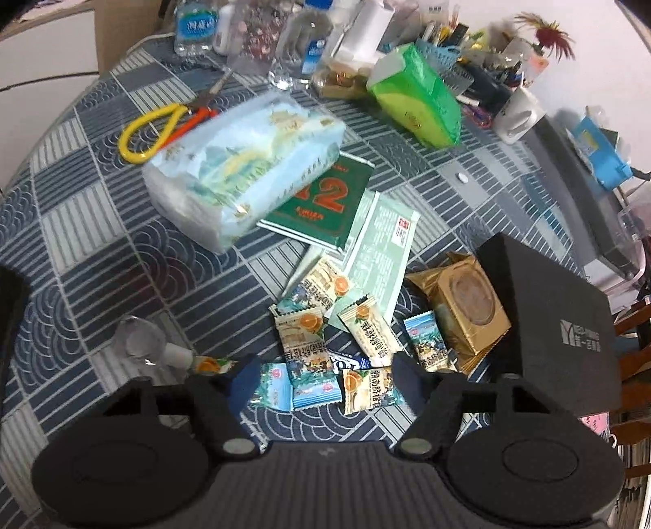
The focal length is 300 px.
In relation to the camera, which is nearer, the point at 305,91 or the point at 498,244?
the point at 498,244

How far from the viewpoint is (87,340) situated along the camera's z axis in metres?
0.163

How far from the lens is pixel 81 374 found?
152 millimetres

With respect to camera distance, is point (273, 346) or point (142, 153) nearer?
point (273, 346)

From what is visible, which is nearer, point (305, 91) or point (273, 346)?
point (273, 346)

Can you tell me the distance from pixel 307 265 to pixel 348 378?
0.297 feet

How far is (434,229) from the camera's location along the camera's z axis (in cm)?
30.9

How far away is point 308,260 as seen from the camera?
23.5cm

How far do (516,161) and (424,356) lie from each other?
50.4 centimetres

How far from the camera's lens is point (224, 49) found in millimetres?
319

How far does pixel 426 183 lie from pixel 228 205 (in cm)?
25.6

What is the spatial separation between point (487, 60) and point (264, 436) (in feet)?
2.505

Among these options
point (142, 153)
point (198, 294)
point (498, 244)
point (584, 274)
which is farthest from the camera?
point (584, 274)

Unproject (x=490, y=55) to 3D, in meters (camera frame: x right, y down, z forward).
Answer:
(0.361, -0.504, 0.448)

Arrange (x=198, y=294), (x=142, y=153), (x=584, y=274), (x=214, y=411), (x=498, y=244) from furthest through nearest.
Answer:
(x=584, y=274), (x=498, y=244), (x=142, y=153), (x=198, y=294), (x=214, y=411)

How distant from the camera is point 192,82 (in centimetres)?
29.8

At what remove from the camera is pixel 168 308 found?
194 mm

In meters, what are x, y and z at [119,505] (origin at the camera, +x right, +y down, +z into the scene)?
(-0.039, 0.042, 0.035)

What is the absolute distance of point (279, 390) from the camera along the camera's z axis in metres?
0.190

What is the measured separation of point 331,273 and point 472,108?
1.752 ft

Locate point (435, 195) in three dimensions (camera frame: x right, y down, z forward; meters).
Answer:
(0.131, -0.107, 0.336)

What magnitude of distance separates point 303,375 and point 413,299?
4.66 inches

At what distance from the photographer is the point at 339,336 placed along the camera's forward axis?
0.729 feet
